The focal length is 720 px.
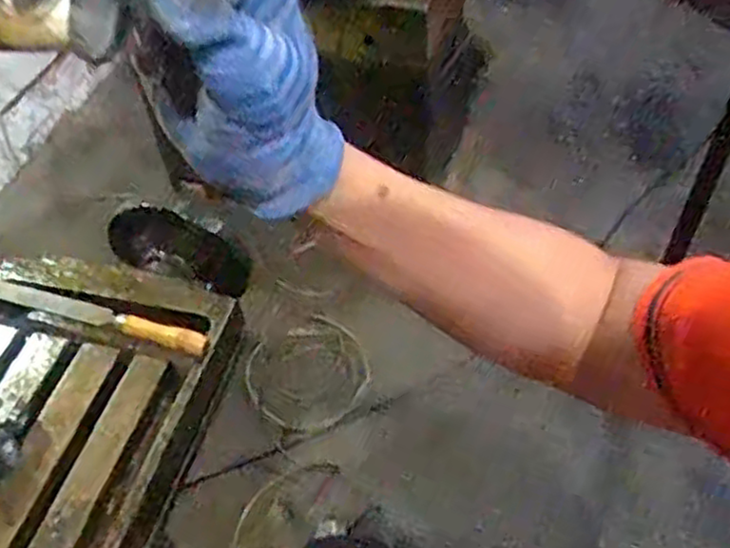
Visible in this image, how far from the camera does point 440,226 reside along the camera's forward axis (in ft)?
1.10

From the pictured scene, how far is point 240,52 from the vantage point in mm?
226

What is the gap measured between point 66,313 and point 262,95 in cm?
46.8

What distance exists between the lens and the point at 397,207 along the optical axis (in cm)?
32.0

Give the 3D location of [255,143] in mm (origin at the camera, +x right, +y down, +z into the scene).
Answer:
(-40, -48, 264)

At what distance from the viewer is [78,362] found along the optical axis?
0.59m

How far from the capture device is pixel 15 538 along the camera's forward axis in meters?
0.50

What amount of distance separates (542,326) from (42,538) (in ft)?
1.26

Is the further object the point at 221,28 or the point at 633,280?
the point at 633,280

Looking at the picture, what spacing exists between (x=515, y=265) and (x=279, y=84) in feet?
0.54

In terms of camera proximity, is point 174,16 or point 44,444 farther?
point 44,444

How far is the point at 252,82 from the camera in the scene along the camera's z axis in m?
0.24

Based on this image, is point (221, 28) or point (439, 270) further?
point (439, 270)

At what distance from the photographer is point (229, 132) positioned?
0.26m

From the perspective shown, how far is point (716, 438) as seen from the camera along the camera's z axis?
0.37 metres

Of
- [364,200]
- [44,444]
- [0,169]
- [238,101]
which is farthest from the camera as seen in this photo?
[0,169]

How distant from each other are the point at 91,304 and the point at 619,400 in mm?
449

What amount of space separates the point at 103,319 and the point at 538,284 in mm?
402

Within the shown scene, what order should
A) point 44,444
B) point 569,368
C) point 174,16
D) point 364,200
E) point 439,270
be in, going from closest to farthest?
point 174,16 → point 364,200 → point 439,270 → point 569,368 → point 44,444

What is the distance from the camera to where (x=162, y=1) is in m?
0.21

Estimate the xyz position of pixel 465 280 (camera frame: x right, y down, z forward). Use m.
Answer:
(0.049, 0.003, 0.359)

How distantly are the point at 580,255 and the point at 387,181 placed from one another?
4.87 inches

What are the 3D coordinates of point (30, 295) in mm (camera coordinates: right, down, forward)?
(-302, 20, 642)
